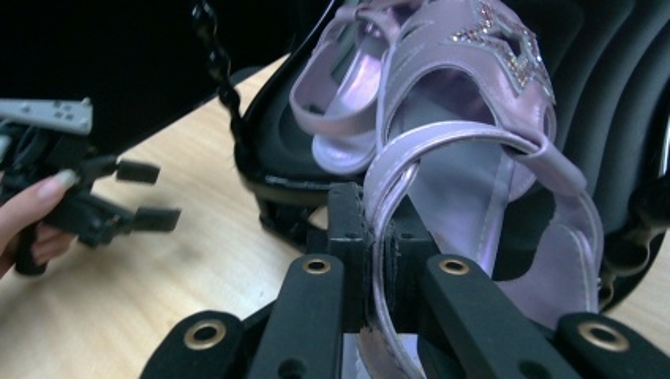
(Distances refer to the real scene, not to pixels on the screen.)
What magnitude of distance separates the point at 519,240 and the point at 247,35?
4.466 feet

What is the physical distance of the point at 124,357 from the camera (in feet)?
0.892

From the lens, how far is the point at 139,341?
0.280m

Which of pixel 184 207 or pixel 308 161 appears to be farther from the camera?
pixel 184 207

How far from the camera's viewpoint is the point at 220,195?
398mm

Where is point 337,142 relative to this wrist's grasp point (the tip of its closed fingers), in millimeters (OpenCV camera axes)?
(-7, -38, 124)

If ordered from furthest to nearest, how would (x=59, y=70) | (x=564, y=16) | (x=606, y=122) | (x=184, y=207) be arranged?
(x=59, y=70)
(x=184, y=207)
(x=564, y=16)
(x=606, y=122)

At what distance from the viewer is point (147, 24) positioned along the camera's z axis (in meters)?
0.921

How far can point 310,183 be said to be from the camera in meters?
0.237

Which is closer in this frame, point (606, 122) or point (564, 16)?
point (606, 122)

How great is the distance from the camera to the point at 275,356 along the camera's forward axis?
4.9 centimetres

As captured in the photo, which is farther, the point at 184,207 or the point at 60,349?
the point at 184,207

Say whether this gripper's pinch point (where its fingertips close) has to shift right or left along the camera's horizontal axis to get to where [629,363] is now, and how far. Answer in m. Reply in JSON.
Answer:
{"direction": "right", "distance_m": 0.034}

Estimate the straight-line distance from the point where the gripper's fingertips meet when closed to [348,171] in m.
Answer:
0.117

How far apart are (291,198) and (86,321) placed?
0.731 feet

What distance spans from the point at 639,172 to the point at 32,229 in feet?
1.399

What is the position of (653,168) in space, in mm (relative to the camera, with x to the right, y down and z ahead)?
(160, -10, 171)

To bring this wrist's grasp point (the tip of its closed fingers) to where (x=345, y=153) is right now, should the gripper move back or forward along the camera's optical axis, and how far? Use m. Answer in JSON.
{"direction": "forward", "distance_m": 0.119}

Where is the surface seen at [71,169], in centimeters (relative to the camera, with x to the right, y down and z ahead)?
(-21.9, -1.6, 28.5)

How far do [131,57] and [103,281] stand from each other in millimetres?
817

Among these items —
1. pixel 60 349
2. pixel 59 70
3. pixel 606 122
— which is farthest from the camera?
pixel 59 70

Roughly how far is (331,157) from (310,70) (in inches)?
2.30

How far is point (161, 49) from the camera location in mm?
975

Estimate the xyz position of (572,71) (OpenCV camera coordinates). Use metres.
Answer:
(0.150, -0.074, 0.214)

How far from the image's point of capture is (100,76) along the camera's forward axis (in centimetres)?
89.2

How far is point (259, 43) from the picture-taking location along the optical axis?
1372mm
